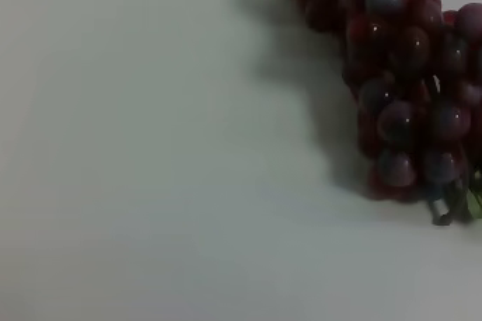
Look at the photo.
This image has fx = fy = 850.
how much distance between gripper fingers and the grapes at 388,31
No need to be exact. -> 26cm
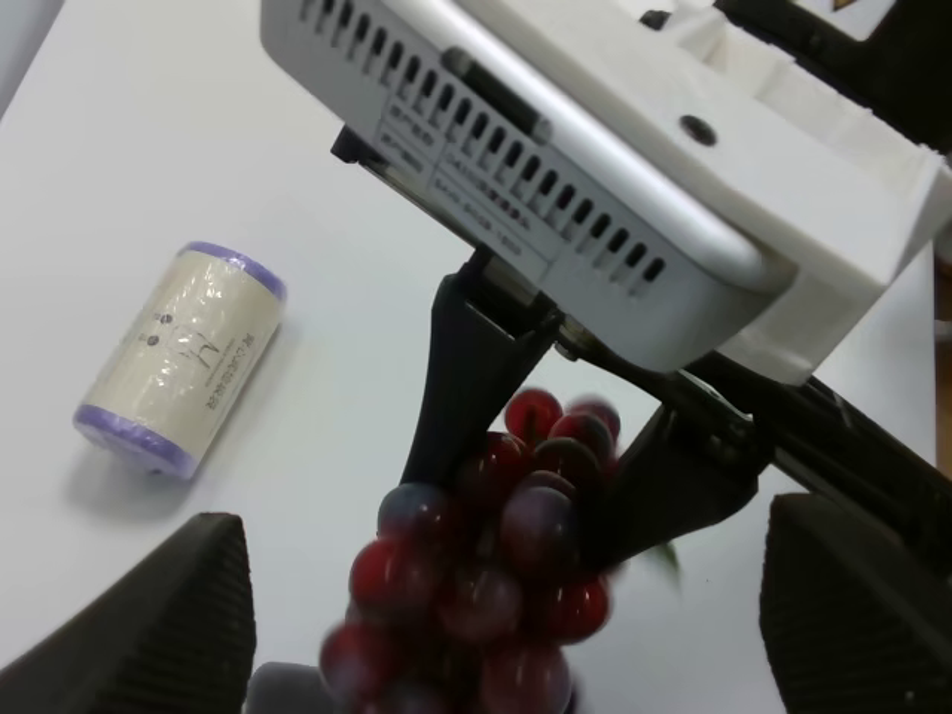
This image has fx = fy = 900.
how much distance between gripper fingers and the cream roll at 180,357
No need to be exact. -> 38cm
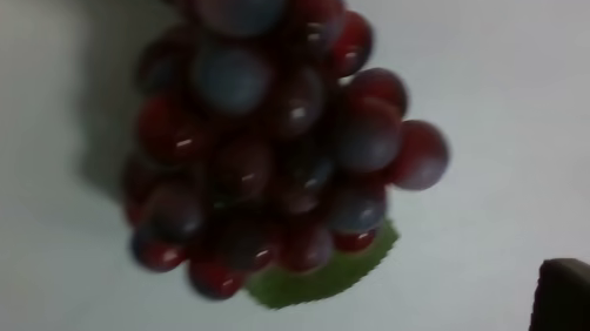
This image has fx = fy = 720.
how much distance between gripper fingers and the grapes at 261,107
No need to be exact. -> 7cm
